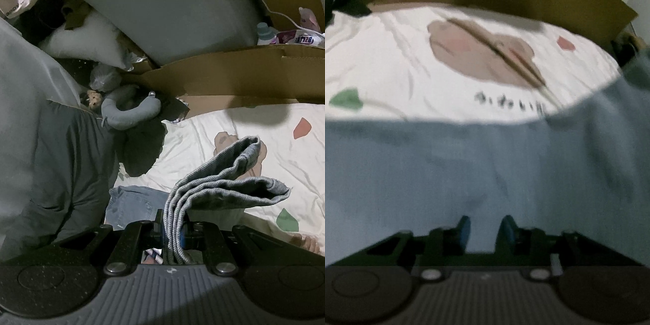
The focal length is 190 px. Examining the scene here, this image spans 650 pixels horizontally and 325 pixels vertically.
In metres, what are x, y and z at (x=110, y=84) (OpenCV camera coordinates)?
(-0.261, -0.386, 0.838)

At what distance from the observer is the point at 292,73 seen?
0.401 meters

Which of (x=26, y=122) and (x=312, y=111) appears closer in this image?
(x=312, y=111)

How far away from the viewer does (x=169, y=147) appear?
76.0 cm

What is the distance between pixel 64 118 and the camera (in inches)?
31.01

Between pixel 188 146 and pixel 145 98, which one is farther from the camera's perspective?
pixel 145 98

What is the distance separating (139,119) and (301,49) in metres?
0.670

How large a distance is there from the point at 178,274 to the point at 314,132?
1.915ft

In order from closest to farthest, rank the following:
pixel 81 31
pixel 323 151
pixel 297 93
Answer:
pixel 323 151 → pixel 297 93 → pixel 81 31

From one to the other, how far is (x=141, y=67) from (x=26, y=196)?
2.663 ft

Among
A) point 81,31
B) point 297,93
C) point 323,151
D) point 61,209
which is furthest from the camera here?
point 61,209

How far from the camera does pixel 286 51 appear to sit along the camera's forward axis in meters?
0.357

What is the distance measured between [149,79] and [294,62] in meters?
0.643

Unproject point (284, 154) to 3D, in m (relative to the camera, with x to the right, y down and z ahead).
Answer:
(0.355, -0.025, 0.461)

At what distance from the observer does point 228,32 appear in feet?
1.528

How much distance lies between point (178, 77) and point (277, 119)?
0.453m

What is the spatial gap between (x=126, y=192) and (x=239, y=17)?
2.591 feet

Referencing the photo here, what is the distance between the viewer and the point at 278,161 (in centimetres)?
46.7

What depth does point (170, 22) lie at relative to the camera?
50.9 cm

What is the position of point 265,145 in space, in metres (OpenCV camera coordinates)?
(0.319, -0.057, 0.513)

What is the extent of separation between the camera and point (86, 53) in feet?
2.246

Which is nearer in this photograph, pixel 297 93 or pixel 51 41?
pixel 297 93

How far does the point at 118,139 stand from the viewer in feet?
2.837
